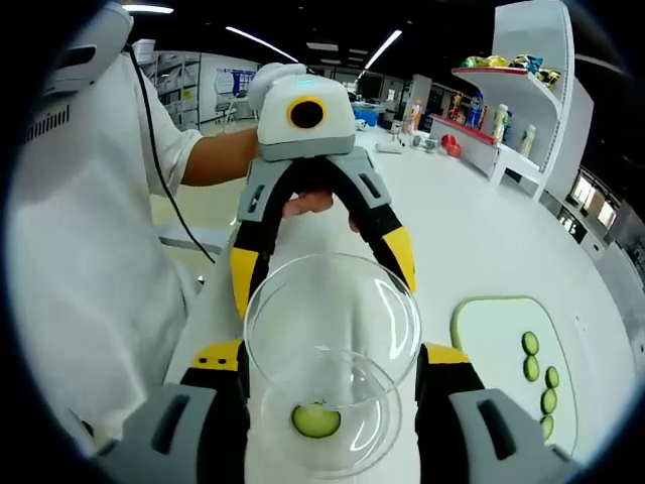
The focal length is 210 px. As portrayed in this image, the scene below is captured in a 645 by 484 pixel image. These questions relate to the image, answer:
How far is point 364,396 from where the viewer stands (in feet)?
0.392

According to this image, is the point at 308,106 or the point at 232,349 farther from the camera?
the point at 308,106

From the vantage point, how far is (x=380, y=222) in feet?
0.486

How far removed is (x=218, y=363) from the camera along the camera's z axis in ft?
0.235

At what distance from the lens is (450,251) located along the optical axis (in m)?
0.274

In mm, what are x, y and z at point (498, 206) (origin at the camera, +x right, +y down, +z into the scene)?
(459, -103, 465)

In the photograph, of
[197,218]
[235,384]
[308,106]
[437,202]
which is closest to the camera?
[235,384]

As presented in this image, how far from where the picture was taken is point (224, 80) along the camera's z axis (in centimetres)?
419.4

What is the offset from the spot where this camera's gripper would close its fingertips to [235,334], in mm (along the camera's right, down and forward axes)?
(-95, 21, 24)

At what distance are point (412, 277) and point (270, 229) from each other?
108mm

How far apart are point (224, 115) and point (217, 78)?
127.8 centimetres

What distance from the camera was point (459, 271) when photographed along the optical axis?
0.243 metres

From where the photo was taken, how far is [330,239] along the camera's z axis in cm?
26.1

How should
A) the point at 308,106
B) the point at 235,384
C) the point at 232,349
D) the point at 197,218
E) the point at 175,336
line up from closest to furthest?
the point at 235,384
the point at 232,349
the point at 308,106
the point at 175,336
the point at 197,218

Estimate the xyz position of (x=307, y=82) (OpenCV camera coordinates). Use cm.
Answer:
(-2.0, -11.4, 11.9)

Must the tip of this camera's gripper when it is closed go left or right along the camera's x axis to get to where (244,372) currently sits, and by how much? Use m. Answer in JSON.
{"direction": "left", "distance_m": 0.053}

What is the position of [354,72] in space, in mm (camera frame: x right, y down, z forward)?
(568, -5225, 4940)

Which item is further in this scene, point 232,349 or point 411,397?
point 411,397

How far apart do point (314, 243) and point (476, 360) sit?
0.719 ft

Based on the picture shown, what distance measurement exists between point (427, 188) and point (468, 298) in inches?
12.29

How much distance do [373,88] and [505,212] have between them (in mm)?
6666

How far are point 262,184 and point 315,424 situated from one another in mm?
181

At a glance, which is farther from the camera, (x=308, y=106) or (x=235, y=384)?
(x=308, y=106)

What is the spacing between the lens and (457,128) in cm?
83.5

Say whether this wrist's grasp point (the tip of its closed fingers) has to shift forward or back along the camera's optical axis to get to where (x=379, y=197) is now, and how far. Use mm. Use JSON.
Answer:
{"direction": "forward", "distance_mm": 30}

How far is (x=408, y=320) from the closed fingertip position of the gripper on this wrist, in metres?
0.038

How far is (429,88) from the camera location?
4.774 m
